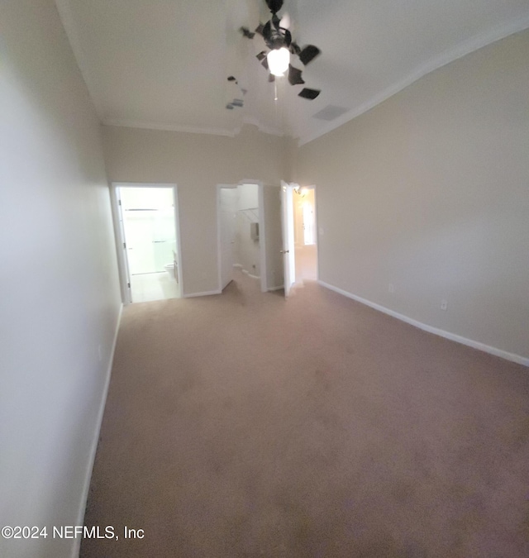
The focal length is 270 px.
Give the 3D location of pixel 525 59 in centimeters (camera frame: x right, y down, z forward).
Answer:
(213, -180, 221)

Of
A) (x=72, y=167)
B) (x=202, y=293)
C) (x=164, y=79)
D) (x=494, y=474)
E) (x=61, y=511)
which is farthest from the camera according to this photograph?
(x=202, y=293)

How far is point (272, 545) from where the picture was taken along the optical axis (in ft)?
3.86

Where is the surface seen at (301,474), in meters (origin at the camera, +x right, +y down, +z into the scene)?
(0.20, 1.08, 1.50)

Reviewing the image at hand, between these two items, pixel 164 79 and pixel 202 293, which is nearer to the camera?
pixel 164 79

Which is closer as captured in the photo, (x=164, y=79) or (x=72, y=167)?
(x=72, y=167)

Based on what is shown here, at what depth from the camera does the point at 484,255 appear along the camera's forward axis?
2.64 m

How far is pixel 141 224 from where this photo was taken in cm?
740

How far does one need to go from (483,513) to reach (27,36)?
306 cm

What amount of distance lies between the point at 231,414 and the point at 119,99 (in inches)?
159

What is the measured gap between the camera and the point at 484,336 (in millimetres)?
2748

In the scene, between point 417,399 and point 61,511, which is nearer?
point 61,511

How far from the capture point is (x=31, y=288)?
1004 mm

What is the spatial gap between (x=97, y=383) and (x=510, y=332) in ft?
11.9

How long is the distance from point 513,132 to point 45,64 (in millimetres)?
3454

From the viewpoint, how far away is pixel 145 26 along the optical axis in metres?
2.26

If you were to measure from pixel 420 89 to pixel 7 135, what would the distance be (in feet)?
12.2

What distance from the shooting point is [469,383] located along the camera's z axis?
2252 millimetres

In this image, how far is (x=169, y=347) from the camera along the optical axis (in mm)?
3066

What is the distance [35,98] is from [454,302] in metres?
3.75

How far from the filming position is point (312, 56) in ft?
6.95

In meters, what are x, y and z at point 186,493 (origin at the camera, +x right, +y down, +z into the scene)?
(-0.41, 1.12, 1.41)

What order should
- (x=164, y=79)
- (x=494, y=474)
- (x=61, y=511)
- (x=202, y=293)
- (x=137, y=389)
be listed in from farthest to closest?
(x=202, y=293) → (x=164, y=79) → (x=137, y=389) → (x=494, y=474) → (x=61, y=511)
